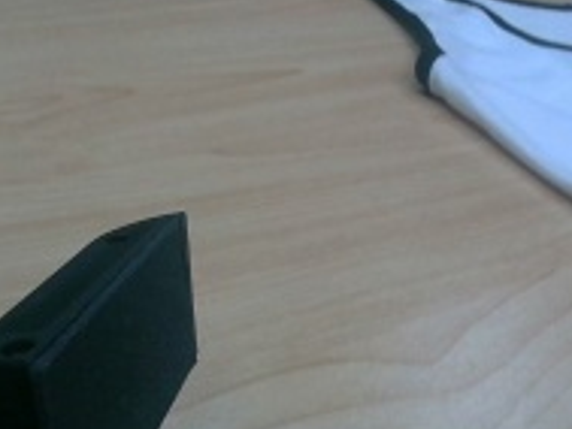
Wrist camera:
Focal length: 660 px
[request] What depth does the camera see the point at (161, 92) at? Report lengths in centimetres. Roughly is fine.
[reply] Approximately 27 cm.
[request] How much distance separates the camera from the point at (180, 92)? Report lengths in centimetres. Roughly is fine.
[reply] Approximately 27 cm.
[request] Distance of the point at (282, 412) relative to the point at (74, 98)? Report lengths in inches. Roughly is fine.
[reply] 6 in
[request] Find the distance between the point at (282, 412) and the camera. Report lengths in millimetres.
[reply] It's roughly 156 mm from the lens.
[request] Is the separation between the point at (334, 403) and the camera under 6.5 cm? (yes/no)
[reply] No
